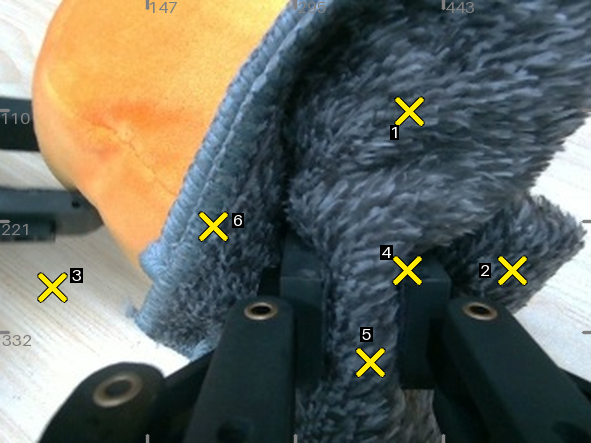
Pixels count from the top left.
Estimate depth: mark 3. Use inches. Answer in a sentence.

I'd estimate 7.7 inches.

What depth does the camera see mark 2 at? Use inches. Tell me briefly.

About 3.3 inches.

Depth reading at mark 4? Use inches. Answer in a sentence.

I'd say 3.0 inches.

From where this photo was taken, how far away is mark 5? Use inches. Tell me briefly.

Close to 3.0 inches.

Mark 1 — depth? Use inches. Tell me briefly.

2.7 inches or so.

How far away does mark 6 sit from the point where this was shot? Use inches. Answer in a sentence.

I'd estimate 3.1 inches.

